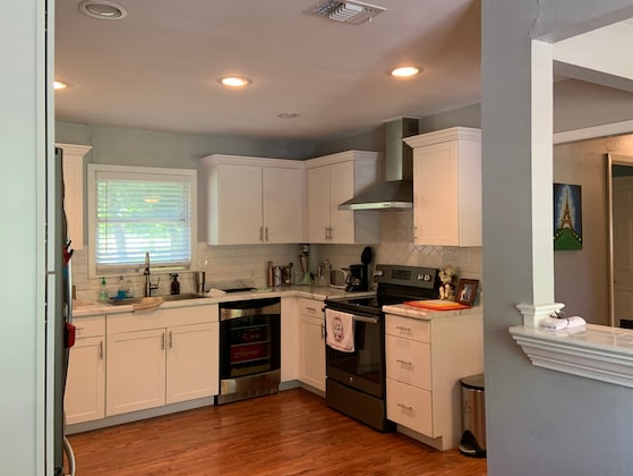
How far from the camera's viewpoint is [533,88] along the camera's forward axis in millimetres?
1907

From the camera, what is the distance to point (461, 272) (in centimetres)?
408

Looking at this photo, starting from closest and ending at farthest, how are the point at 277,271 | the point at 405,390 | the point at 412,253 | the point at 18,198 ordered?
the point at 18,198 < the point at 405,390 < the point at 412,253 < the point at 277,271

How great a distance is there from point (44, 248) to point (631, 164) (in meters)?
4.40

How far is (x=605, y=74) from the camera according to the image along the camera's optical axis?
2.22 metres

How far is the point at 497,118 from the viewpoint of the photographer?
2.02 metres

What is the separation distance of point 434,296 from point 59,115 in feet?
10.7

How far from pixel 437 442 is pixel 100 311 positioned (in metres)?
2.59

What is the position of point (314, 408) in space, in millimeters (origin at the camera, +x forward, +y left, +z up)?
(4500, 18, -1415)

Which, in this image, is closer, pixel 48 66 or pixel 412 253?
pixel 48 66

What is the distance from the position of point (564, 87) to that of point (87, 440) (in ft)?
13.2

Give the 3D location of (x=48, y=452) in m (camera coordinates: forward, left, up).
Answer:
(1.46, 0.71, -0.57)

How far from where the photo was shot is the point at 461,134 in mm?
3702

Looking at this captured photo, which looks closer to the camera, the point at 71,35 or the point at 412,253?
the point at 71,35

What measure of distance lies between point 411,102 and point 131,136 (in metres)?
2.50

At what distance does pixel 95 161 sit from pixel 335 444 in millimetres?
3030

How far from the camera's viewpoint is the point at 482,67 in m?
2.10

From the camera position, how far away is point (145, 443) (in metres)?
3.85

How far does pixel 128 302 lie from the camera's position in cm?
458

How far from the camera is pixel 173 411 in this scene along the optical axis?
4490 millimetres

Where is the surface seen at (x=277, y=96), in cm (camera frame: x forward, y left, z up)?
(369, 26, 96)

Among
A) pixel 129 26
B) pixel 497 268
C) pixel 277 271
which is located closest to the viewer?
pixel 497 268
